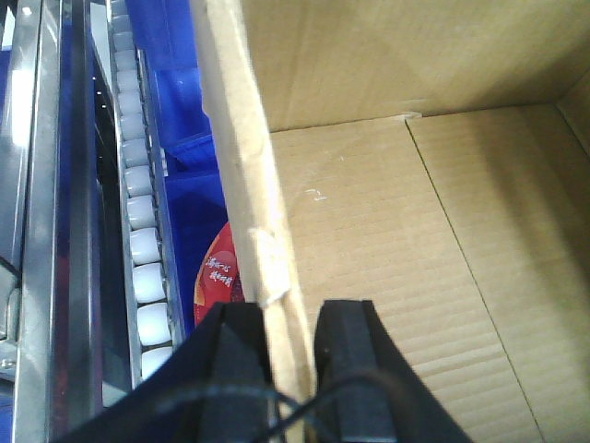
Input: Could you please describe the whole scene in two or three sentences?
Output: The photo looks into a mostly empty cardboard box, with one of its walls running down the middle of the view. To the left are a metal frame, a row of white rollers and something blue, with part of a red object showing beside the box. Dark gripper parts are visible at the bottom edge.
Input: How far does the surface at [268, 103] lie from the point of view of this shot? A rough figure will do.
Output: 12 inches
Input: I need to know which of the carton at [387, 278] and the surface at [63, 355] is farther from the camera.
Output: the surface at [63, 355]
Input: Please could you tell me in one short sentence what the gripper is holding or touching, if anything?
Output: The gripper appears to be at the edge of the cardboard box wall, with its dark fingers on either side of it.
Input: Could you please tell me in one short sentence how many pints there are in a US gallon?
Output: There are eight pints in a US gallon.
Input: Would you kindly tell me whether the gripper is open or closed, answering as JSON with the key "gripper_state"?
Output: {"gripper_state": "open"}
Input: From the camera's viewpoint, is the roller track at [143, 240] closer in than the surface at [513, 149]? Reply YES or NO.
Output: NO
